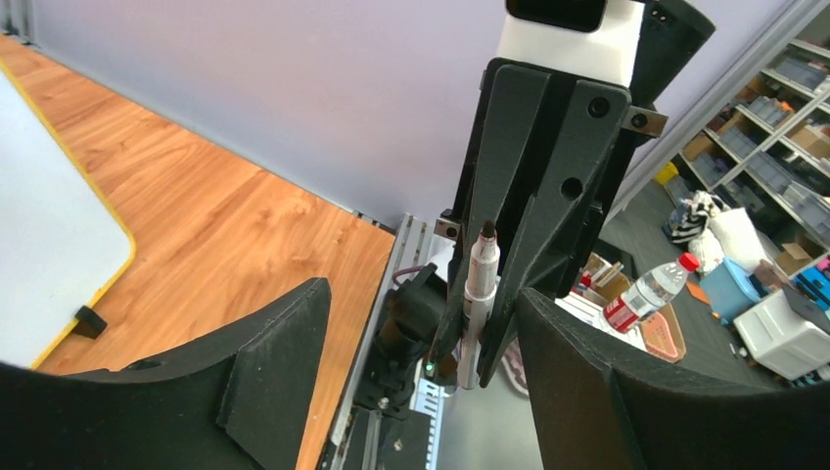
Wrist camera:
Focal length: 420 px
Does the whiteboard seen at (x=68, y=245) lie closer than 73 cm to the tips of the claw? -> yes
